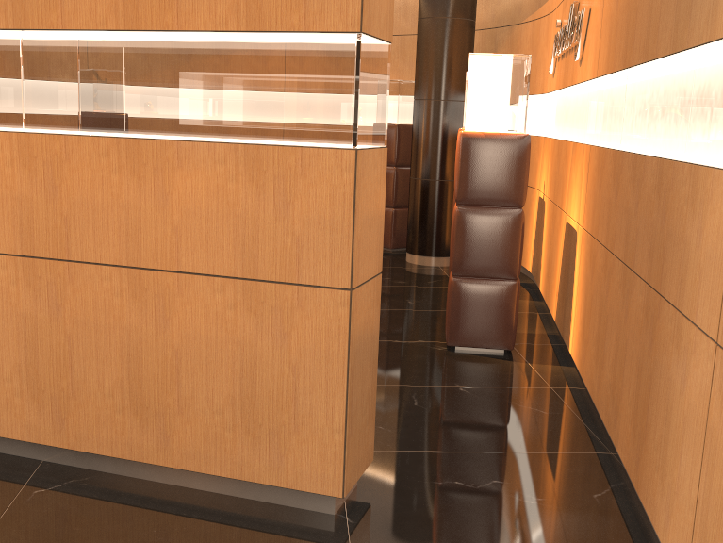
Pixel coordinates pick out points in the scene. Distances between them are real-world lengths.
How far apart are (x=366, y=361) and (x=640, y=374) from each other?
1.15m

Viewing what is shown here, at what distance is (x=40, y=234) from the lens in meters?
3.46

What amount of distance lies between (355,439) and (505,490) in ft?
2.51

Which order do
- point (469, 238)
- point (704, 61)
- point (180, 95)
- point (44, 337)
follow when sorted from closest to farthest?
point (704, 61) → point (180, 95) → point (44, 337) → point (469, 238)

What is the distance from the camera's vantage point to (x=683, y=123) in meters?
3.08

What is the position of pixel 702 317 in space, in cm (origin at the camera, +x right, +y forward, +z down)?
(109, 268, 15)

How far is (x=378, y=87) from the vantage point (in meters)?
3.19

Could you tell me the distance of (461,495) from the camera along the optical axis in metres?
3.55

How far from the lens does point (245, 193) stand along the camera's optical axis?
3157 millimetres

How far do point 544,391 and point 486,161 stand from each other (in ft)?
5.09

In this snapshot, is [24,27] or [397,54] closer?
[24,27]

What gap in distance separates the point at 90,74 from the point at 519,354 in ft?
11.6

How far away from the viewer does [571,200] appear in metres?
5.84

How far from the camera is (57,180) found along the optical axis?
134 inches

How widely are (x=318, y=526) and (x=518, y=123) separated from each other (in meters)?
3.22

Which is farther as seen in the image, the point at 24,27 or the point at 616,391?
the point at 616,391

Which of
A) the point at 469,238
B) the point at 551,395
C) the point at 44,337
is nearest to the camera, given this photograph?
the point at 44,337

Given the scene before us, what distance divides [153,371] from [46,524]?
70 centimetres

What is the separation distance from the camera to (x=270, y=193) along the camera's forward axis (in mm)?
3128

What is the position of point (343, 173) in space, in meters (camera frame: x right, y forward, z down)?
(-0.07, 3.03, -0.35)

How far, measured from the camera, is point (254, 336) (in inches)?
128

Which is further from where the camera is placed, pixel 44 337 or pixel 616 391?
pixel 616 391

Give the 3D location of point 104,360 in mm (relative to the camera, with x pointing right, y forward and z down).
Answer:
(-1072, 3469, 371)
